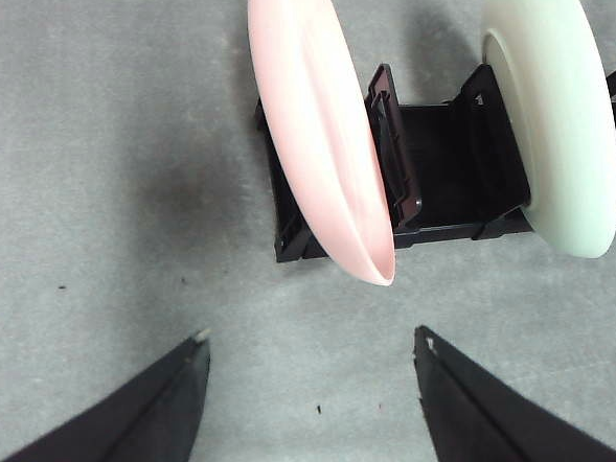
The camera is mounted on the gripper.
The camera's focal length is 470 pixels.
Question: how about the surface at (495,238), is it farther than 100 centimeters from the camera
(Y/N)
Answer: N

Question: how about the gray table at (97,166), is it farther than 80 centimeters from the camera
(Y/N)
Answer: N

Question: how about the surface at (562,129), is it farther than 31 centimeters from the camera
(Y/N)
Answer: N

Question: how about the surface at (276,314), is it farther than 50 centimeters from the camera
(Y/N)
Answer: N

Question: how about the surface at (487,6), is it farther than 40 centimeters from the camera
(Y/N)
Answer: N

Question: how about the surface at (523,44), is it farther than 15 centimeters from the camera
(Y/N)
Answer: Y

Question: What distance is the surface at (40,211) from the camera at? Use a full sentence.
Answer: The surface at (40,211) sits 31.5 centimeters from the camera.

